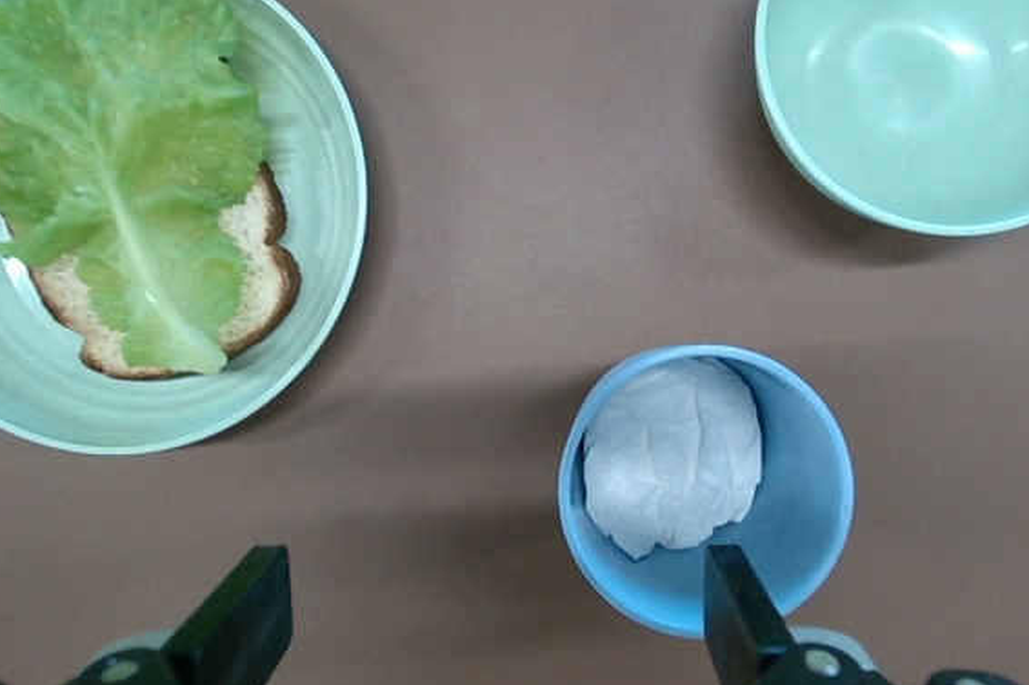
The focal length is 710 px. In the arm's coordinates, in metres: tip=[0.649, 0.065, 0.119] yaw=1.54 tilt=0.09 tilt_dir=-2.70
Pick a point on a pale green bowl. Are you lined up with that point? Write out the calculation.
Pale green bowl: at (940, 6)
Where the gripper would land: (532, 441)
Error right in the image ~ 0.163 m
Error up in the image ~ 0.171 m
Image right, in the arm's axes = (cos(yaw), sin(yaw)) = (cos(1.54), sin(1.54)) = (0.031, 1.000)
Image up, in the arm's axes = (-sin(yaw), cos(yaw)) = (-1.000, 0.031)
Move = error right * image right + error up * image up = 0.163 * (0.031, 1.000) + 0.171 * (-1.000, 0.031) = (-0.166, 0.168) m
Target = tip + move = (0.649, 0.065) + (-0.166, 0.168) = (0.483, 0.233) m
Distance to move = sqrt((-0.166)**2 + 0.168**2) = 0.236 m
Lined up (within 0.02 m)? 0.236 >= 0.02, so no
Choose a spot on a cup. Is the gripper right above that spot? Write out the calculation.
Cup: at (795, 527)
Where the gripper would land: (532, 441)
Error right in the image ~ 0.084 m
Error up in the image ~ -0.010 m
Image right, in the arm's axes = (cos(yaw), sin(yaw)) = (cos(1.54), sin(1.54)) = (0.031, 1.000)
Image up, in the arm's axes = (-sin(yaw), cos(yaw)) = (-1.000, 0.031)
Move = error right * image right + error up * image up = 0.084 * (0.031, 1.000) + (-0.010) * (-1.000, 0.031) = (0.013, 0.084) m
Target = tip + move = (0.649, 0.065) + (0.013, 0.084) = (0.662, 0.149) m
Distance to move = sqrt(0.013**2 + 0.084**2) = 0.085 m
Lined up (within 0.02 m)? 0.085 >= 0.02, so no
